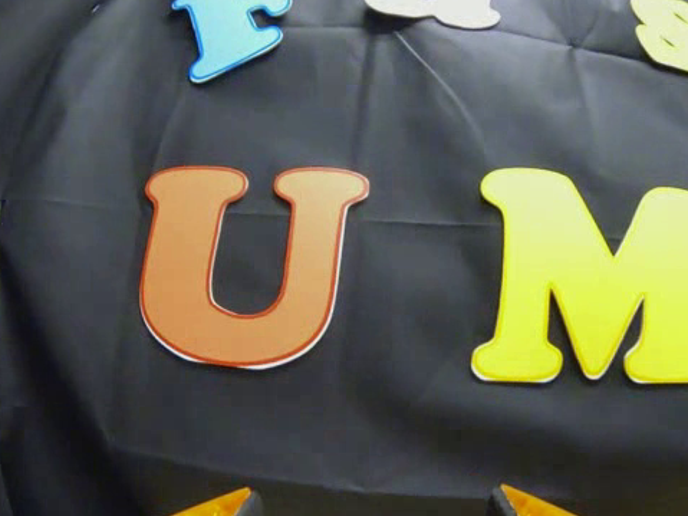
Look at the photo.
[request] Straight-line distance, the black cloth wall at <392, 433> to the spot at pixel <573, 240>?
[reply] 13.9 in
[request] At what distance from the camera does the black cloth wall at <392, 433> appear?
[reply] 19.7 in
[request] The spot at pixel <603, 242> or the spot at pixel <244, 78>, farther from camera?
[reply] The spot at pixel <244, 78>
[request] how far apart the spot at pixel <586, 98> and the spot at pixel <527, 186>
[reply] 8.2 in
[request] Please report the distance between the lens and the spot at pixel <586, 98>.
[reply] 22.9 in
